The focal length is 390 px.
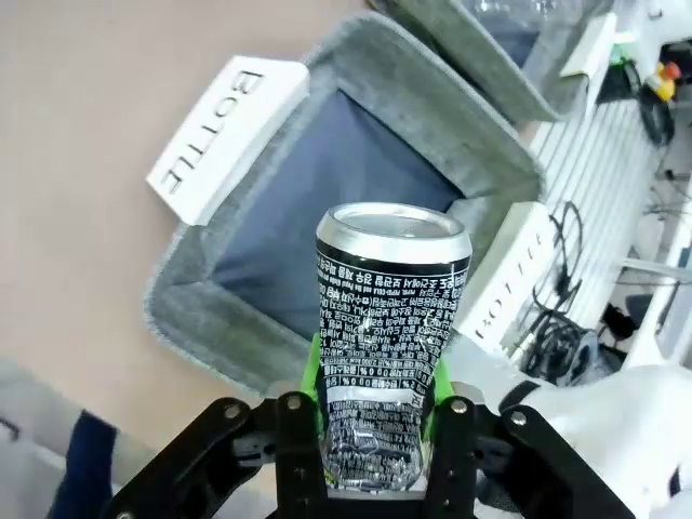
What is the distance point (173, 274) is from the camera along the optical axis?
0.254 metres

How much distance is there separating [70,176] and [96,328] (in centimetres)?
13.3

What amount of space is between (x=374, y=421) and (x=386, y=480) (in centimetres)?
2.7

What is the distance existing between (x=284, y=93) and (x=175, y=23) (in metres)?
0.154

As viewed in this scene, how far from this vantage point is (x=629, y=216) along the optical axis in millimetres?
664

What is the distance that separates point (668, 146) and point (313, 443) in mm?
1026

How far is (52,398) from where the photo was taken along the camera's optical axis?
0.916ft

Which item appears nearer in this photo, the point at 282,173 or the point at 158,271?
the point at 158,271

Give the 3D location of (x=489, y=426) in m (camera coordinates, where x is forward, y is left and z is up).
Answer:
(0.104, -0.040, -0.043)

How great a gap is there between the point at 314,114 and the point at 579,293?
0.573m

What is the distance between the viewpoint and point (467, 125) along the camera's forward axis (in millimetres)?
293

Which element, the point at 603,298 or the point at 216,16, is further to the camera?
the point at 603,298

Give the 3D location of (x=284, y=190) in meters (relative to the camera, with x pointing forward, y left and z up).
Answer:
(0.318, 0.058, 0.074)

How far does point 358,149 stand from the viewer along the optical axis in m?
0.330

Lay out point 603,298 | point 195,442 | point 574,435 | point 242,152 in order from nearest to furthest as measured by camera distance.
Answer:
point 195,442
point 242,152
point 574,435
point 603,298

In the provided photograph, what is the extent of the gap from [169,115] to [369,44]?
17.0 cm

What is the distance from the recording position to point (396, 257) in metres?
0.100

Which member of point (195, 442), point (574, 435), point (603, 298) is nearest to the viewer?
point (195, 442)

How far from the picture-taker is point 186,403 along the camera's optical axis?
0.332 meters

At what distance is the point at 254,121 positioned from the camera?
0.733 feet

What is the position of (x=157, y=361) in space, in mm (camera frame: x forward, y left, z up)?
(316, 177, -74)

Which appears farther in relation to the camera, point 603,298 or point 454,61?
point 603,298

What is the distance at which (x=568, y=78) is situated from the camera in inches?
13.20
